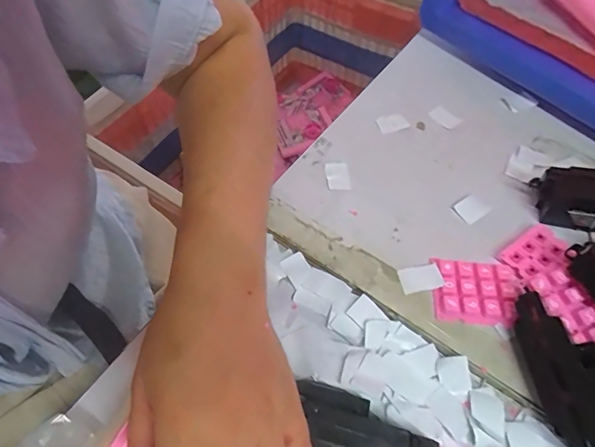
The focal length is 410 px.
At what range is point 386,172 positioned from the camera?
38.4cm

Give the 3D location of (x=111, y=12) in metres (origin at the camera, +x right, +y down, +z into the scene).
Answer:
(-0.105, -0.119, 0.225)

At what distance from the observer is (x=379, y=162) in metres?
0.39

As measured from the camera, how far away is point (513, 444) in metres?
0.28

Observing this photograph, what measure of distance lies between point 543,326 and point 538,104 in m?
0.25

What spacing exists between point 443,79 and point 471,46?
0.128ft

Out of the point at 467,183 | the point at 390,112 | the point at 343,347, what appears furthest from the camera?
the point at 390,112

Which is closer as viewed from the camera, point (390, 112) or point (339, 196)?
point (339, 196)

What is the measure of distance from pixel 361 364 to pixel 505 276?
13.0 cm

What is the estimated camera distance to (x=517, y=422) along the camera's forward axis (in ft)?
0.93

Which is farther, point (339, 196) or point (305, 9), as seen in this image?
point (305, 9)

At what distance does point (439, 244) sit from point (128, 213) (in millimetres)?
291

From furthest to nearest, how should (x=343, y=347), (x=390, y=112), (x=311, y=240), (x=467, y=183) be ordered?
(x=390, y=112), (x=467, y=183), (x=311, y=240), (x=343, y=347)

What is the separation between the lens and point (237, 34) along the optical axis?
31.3 cm

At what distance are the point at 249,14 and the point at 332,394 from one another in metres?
0.29

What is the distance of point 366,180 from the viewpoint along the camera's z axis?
0.38 meters

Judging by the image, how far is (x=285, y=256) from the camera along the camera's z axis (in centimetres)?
34.1

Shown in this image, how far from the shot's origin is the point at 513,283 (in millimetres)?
321

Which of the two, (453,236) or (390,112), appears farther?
(390,112)

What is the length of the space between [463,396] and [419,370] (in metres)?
0.03

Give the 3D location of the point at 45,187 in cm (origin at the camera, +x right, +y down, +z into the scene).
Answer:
(-14.7, -2.1, 22.9)

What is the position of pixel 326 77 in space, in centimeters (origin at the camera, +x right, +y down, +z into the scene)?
(8.8, -46.4, 133.5)

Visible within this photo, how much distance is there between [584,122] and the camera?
0.41 meters
